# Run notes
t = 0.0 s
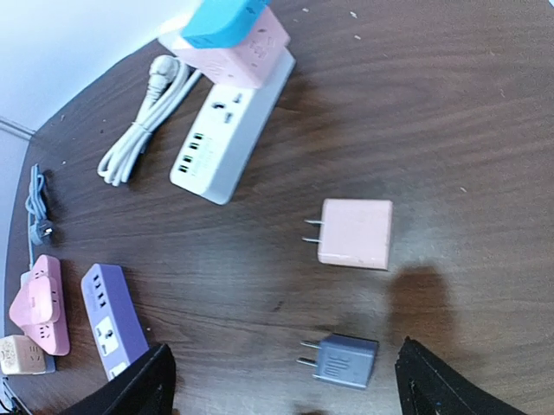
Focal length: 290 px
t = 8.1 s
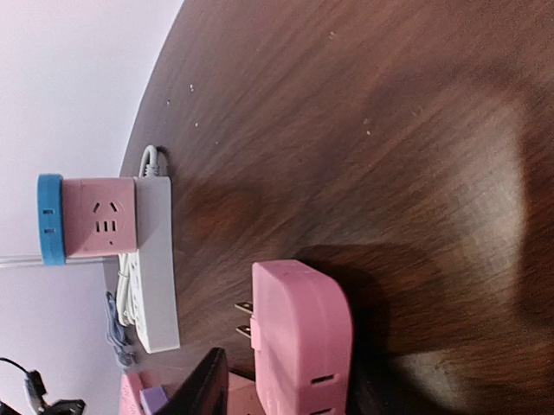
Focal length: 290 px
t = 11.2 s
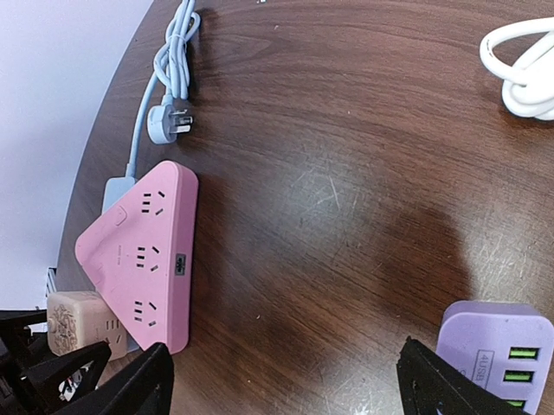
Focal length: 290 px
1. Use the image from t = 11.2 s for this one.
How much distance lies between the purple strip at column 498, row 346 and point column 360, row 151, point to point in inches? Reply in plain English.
Point column 360, row 151 lies at a distance from the purple strip at column 498, row 346 of about 4.7 inches.
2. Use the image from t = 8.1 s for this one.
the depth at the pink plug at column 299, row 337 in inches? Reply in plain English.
Along the camera's viewing axis, the pink plug at column 299, row 337 is 2.7 inches out.
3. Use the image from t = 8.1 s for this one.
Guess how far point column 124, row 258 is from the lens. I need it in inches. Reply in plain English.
The estimated depth of point column 124, row 258 from the camera is 12.9 inches.
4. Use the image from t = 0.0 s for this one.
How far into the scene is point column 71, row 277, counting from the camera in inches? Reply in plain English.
Point column 71, row 277 lies at roughly 13.4 inches from the camera.
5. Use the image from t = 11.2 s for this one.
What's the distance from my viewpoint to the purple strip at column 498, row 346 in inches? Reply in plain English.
Seen from the camera, the purple strip at column 498, row 346 lies at a depth of 3.1 inches.
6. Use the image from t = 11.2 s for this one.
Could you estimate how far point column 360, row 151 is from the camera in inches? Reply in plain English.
The depth of point column 360, row 151 is 6.2 inches.
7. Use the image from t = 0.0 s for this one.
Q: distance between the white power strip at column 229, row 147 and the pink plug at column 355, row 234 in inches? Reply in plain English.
From the white power strip at column 229, row 147 to the pink plug at column 355, row 234 it is 4.7 inches.
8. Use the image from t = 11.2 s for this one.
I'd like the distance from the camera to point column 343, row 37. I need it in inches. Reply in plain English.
The camera's distance to point column 343, row 37 comes out to 7.1 inches.
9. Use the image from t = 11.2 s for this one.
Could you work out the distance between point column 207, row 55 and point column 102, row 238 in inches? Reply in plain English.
Measured in 3D, the distance from point column 207, row 55 to point column 102, row 238 is 8.0 inches.
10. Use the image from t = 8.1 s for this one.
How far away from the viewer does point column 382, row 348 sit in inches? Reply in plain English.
The depth of point column 382, row 348 is 3.4 inches.
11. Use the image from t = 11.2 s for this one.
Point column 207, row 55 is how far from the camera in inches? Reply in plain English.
Seen from the camera, point column 207, row 55 lies at a depth of 10.6 inches.
